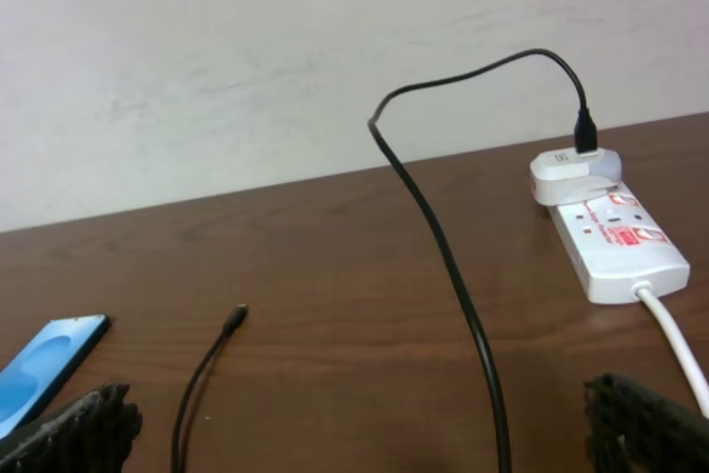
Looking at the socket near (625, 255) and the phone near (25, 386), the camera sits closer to the socket.
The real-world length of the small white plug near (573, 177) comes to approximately 7.0 cm.
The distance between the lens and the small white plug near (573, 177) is 37.9 cm.
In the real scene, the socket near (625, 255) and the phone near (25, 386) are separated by 47.8 cm, point to point.
